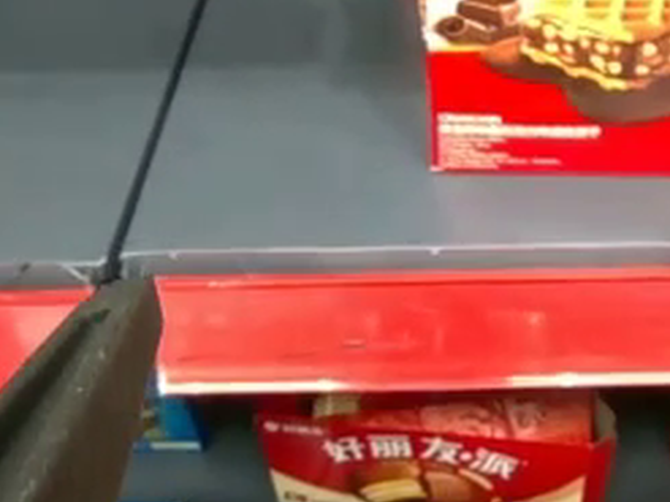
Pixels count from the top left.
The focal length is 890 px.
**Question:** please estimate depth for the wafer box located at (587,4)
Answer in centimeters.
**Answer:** roughly 26.8cm

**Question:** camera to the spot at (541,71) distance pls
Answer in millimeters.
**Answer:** roughly 285mm

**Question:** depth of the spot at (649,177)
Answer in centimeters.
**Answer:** roughly 30.5cm

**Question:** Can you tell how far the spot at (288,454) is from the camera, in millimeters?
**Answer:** roughly 643mm

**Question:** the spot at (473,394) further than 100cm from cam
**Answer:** no

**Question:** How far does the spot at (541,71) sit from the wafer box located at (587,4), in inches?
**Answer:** roughly 1.0in

